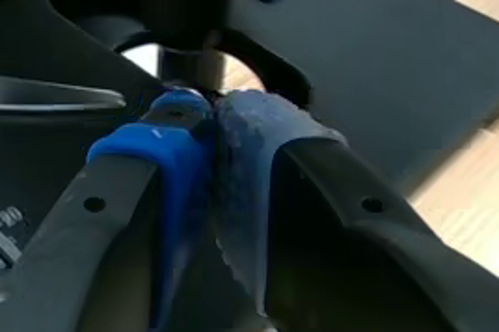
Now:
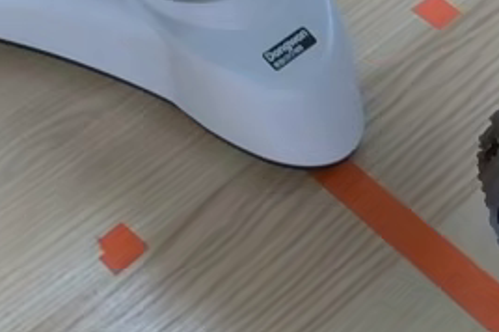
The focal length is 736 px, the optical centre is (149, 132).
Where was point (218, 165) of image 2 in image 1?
out of view
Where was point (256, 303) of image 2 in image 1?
out of view
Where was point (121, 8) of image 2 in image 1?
out of view
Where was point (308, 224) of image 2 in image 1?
out of view
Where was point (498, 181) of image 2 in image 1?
on the gripper
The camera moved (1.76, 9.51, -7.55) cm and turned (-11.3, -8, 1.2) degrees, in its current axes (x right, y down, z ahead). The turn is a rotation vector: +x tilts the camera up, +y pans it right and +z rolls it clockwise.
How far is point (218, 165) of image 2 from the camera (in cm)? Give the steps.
Match in image 1: out of view, so can't triangulate
Depth ≈ 35.3 cm
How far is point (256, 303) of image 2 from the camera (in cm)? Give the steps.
Match in image 1: out of view, so can't triangulate
Depth ≈ 31.1 cm
